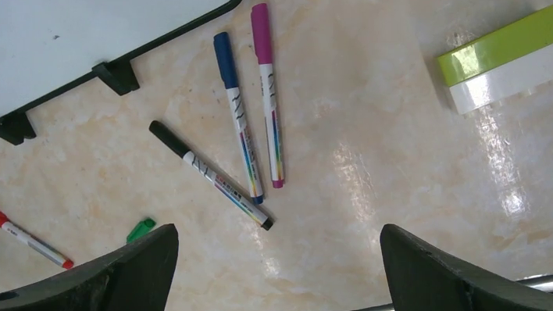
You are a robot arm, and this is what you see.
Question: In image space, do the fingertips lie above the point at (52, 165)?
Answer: No.

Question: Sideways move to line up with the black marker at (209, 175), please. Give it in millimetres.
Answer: 66 mm to the left.

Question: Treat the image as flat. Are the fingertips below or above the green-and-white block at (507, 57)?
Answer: Below.

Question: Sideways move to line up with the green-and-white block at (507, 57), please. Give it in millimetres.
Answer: 132 mm to the right.

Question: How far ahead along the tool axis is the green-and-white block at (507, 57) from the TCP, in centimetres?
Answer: 10.1 cm.

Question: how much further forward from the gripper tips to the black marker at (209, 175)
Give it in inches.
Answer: 4.7 in.

